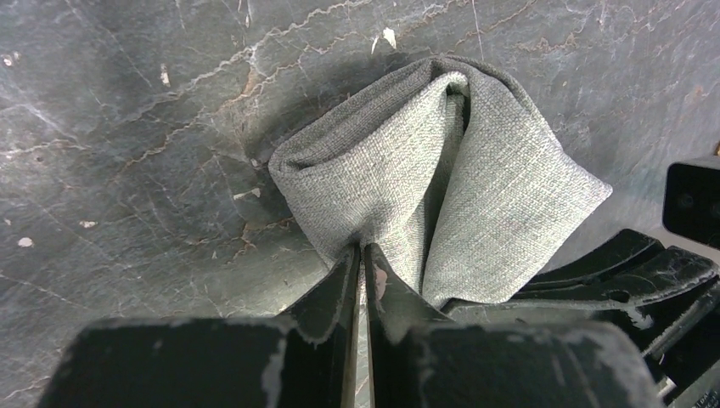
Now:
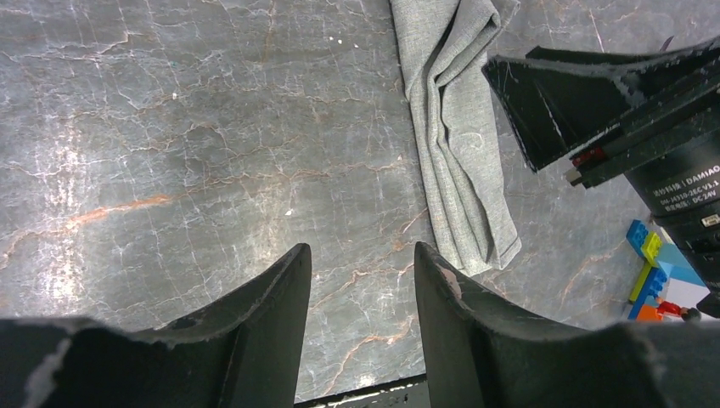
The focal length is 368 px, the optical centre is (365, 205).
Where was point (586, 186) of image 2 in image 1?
moved
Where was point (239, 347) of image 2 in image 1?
on the gripper
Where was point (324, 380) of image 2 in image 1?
out of view
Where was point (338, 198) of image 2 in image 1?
out of view
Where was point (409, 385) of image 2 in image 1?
out of view
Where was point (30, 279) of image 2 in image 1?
out of view
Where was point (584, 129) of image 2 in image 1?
moved
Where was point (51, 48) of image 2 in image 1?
out of view
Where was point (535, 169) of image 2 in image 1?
moved
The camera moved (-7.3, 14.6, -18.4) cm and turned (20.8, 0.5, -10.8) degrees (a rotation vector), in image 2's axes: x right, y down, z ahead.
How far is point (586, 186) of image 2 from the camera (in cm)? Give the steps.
Match in image 1: it moved, so can't triangulate
Estimated depth ≈ 21.7 cm
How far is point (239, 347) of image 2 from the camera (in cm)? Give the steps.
Match in image 1: it moves with the camera, so can't triangulate
Estimated depth ≈ 6.4 cm
